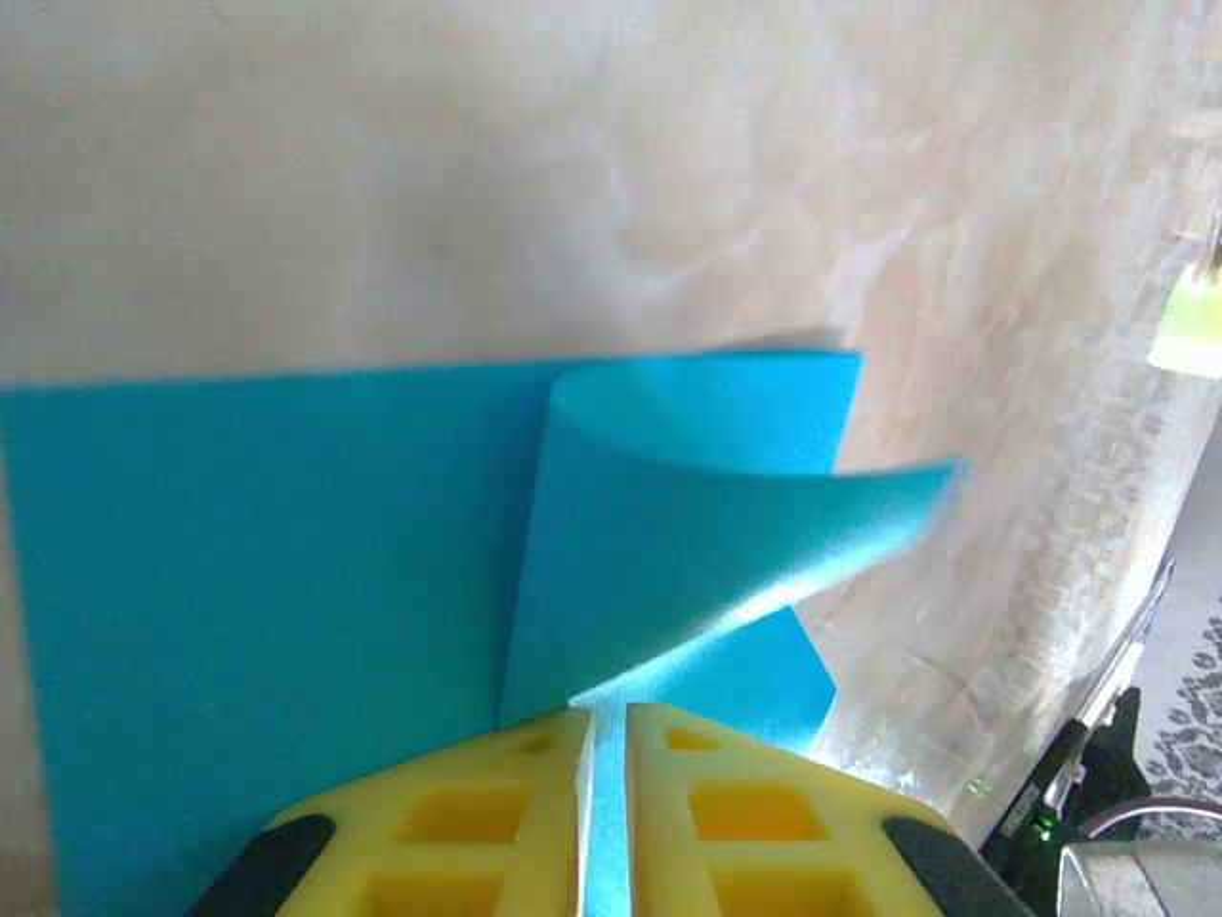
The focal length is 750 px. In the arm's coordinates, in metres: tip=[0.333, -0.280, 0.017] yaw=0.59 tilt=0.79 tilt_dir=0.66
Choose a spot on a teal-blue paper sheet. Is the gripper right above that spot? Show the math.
Teal-blue paper sheet: pixel (273, 572)
Where the gripper would land: (588, 727)
Error right in the picture ≈ -0.035 m
Error up in the picture ≈ 0.038 m
Picture right, in the arm's axes = (cos(yaw), sin(yaw)) = (cos(0.59), sin(0.59)) = (0.831, 0.556)
Picture up, in the arm's axes = (-sin(yaw), cos(yaw)) = (-0.556, 0.831)
Move = error right × picture right + error up × picture up = -0.035 × (0.831, 0.556) + 0.038 × (-0.556, 0.831) = (-0.050, 0.012) m
Target = tip + move = (0.333, -0.280) + (-0.050, 0.012) = (0.283, -0.268) m
Distance to move = √((-0.050)² + 0.012²) = 0.051 m
Lined up (within 0.02 m)? 0.051 ≥ 0.02, so no
